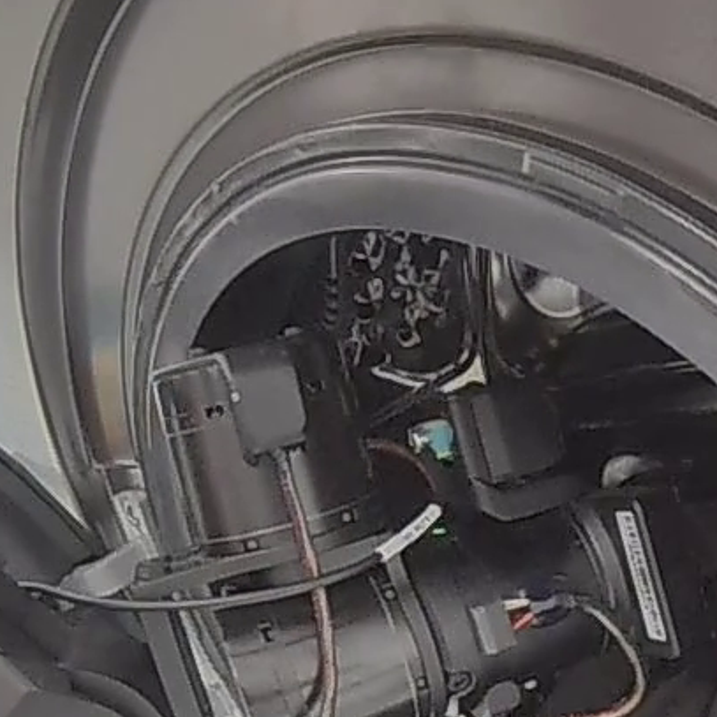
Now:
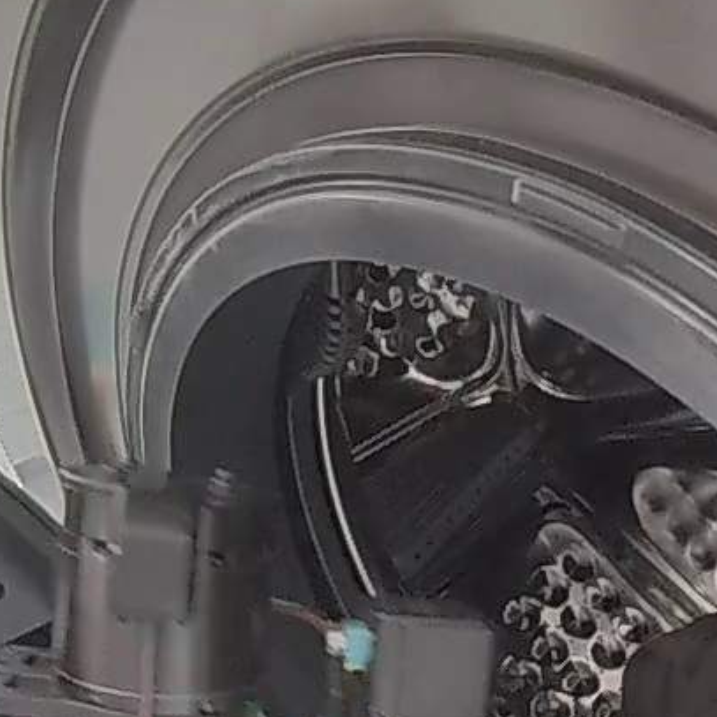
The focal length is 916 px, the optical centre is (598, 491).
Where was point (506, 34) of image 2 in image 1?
[519, 30]
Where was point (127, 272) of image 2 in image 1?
[140, 247]
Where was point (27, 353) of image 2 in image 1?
[30, 330]
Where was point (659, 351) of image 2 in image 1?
[652, 303]
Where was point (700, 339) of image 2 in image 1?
[688, 294]
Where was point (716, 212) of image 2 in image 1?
[702, 185]
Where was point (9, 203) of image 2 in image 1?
[20, 187]
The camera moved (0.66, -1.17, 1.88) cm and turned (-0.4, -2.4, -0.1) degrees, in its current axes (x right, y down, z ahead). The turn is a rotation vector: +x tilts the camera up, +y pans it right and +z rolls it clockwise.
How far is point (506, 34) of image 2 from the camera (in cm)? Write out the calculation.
In image 1: (519, 30)
Lens distortion: too large to triangulate
Depth ≈ 13.0 cm
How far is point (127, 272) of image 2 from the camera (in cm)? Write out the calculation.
In image 1: (140, 247)
Lens distortion: too large to triangulate
Depth ≈ 24.1 cm
